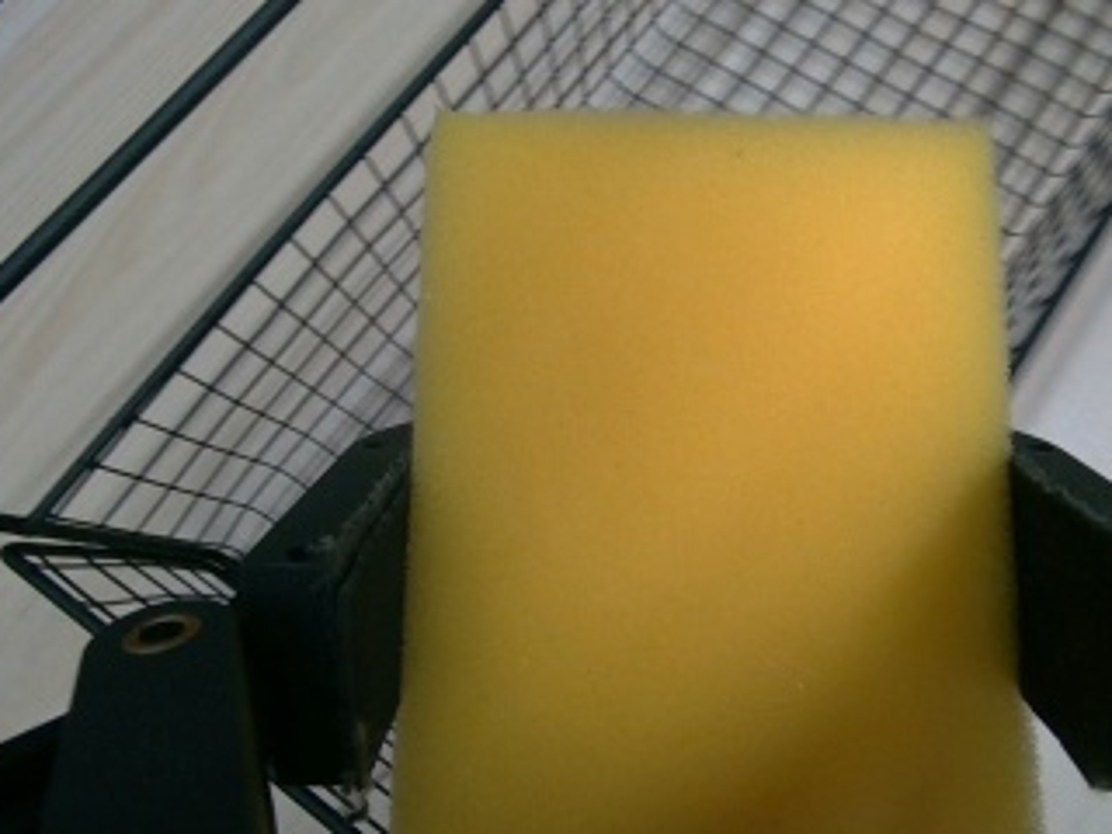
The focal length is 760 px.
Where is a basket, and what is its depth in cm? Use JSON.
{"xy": [575, 60], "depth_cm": 25.7}
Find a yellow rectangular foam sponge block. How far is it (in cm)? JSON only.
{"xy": [707, 613], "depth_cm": 7.6}
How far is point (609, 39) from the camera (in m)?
0.252
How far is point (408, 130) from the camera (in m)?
0.230
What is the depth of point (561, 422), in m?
0.078
